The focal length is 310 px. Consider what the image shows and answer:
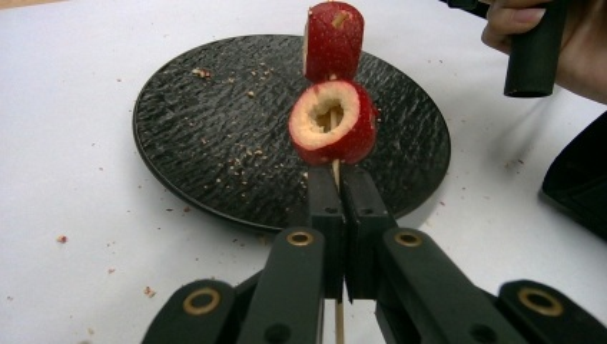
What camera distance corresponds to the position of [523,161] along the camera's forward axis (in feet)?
0.777

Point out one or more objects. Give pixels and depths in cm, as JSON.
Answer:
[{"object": "skewer", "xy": [334, 172], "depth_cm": 9.9}, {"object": "plate", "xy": [215, 129], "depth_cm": 20.3}]

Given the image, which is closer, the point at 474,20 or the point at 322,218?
the point at 322,218

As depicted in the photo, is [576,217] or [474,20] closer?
[576,217]

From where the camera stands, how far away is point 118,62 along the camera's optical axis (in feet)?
0.863

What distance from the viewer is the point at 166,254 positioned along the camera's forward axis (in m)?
0.154

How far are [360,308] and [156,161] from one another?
127 millimetres

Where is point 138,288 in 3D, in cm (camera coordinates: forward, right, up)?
(14.1, -7.6, -5.3)

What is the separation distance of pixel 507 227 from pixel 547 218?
0.109ft

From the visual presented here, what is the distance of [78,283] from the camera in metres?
0.140

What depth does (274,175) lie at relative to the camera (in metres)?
0.183

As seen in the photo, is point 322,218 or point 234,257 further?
point 234,257

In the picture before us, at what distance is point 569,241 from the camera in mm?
188

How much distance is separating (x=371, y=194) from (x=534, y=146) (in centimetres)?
23.8

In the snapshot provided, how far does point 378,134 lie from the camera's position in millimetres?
222

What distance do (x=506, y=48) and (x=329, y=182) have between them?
0.567 ft

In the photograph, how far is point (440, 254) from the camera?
2.57 inches

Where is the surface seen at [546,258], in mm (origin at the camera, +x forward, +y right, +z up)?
(178, 140, -50)
